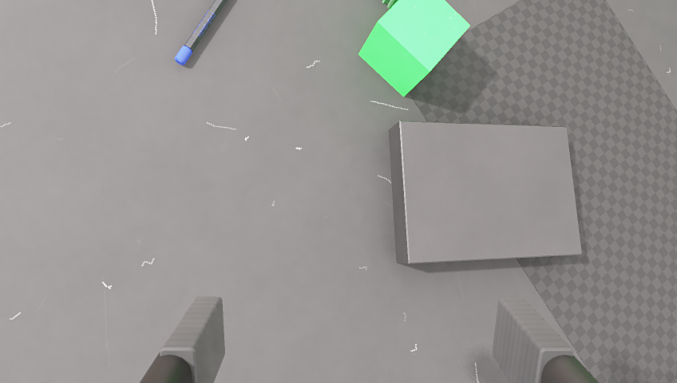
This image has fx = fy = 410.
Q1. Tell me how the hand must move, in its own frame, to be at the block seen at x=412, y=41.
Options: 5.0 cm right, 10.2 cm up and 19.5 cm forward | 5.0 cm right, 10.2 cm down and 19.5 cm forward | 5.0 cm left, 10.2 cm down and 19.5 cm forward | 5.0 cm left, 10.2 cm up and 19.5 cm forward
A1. 5.0 cm right, 10.2 cm up and 19.5 cm forward

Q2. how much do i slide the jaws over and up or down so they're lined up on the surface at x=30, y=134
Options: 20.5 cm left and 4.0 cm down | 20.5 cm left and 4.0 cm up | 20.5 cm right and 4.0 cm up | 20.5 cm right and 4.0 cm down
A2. 20.5 cm left and 4.0 cm up

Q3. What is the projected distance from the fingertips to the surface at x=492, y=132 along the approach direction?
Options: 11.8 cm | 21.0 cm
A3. 21.0 cm

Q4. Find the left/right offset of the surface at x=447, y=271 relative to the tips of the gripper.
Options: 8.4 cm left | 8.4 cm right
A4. 8.4 cm right

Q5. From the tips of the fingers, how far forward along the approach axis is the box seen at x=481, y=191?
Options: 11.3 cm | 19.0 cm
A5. 19.0 cm

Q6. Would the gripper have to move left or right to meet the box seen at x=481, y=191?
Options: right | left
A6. right

